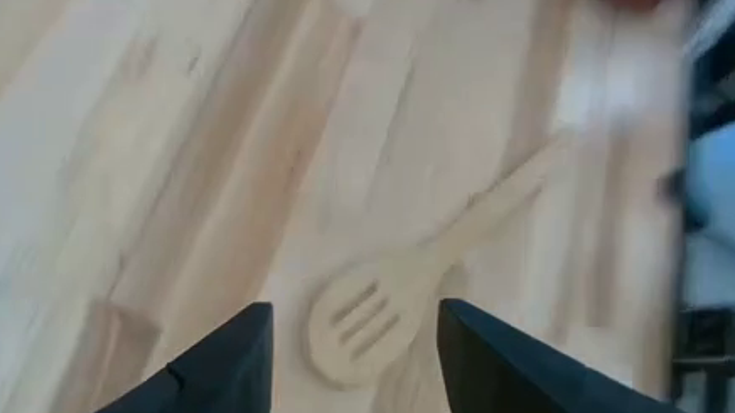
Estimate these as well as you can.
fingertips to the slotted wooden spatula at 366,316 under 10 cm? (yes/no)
No.
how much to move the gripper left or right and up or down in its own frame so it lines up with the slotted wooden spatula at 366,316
Right by 2.3 cm / down by 11.0 cm.
